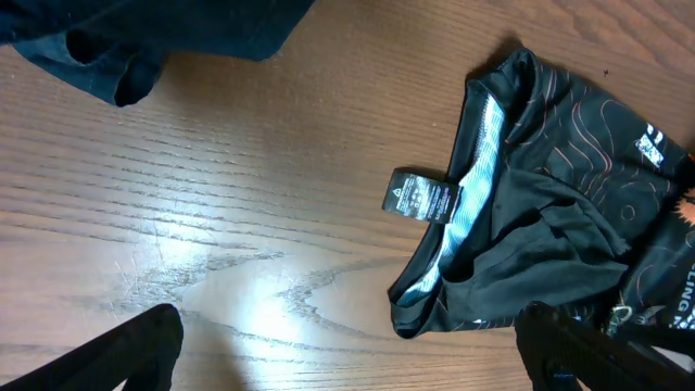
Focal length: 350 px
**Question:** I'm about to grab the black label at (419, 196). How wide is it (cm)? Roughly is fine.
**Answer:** approx. 3 centimetres

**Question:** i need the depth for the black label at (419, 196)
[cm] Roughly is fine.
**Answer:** approx. 25 centimetres

